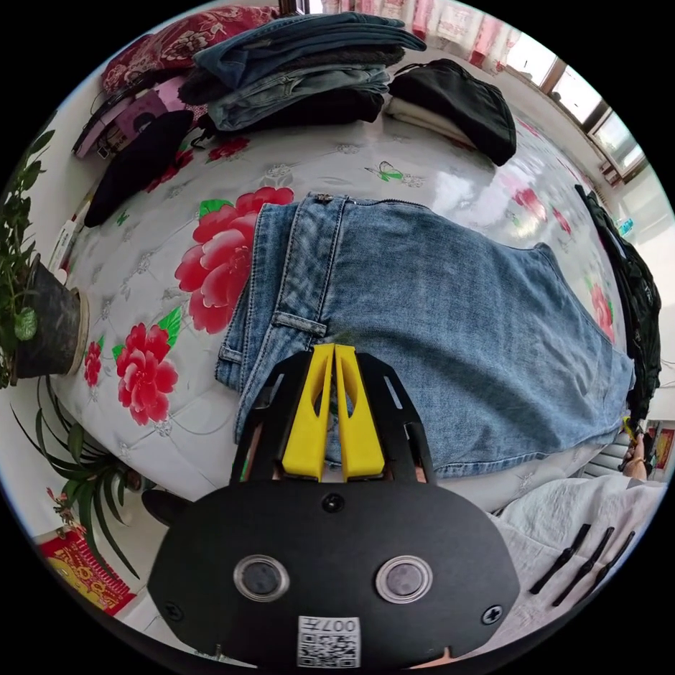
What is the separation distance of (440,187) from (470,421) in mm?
330

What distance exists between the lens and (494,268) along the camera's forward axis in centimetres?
18.2

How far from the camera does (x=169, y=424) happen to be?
17.5 cm

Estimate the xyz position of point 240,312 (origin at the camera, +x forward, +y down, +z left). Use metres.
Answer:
(0.186, -0.026, 0.096)

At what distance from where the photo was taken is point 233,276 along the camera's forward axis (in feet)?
0.675

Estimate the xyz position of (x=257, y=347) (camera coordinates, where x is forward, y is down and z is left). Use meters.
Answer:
(0.169, 0.009, 0.070)

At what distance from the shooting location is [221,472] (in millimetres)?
167

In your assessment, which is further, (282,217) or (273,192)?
(273,192)

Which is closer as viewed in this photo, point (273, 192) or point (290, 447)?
point (290, 447)

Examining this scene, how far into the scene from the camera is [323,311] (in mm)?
178

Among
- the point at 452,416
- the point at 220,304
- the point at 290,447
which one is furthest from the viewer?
the point at 220,304

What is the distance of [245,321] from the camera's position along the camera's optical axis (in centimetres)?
18.2

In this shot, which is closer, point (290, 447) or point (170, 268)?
point (290, 447)

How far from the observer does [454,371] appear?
0.169m

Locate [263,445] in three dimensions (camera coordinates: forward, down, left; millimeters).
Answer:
(64, 39, 27)

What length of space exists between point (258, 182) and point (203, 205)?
89mm

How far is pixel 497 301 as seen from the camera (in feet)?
0.593

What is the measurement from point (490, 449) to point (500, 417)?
0.120ft

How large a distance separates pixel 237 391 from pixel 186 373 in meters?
0.081

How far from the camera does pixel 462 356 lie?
166 millimetres

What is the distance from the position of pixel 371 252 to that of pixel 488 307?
138 mm

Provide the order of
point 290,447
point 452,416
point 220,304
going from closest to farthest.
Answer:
point 290,447
point 452,416
point 220,304

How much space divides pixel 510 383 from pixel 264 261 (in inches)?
10.86
